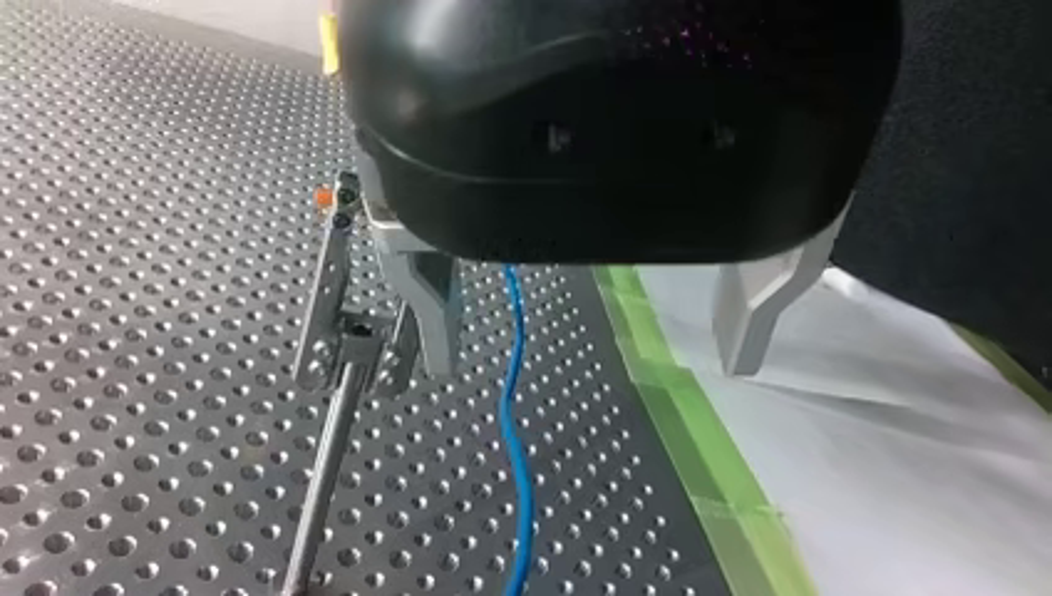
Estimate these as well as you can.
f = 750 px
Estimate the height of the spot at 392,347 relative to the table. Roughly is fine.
It's 12 cm up.

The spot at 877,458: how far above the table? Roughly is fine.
Its height is 0 cm.

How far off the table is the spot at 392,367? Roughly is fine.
It's 11 cm up.

